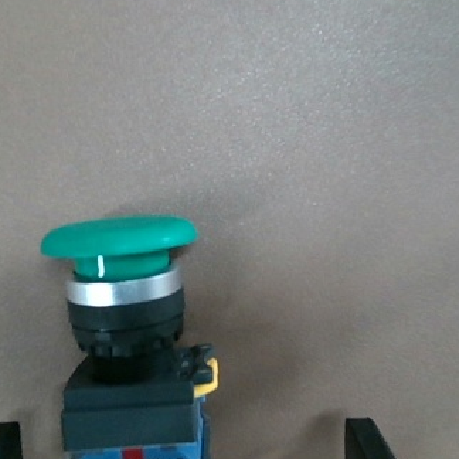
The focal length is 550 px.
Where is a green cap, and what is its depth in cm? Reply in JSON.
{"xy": [123, 248], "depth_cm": 13.0}
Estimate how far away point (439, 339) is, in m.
0.157
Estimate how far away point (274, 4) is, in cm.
15.1
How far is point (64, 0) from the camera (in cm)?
15.1
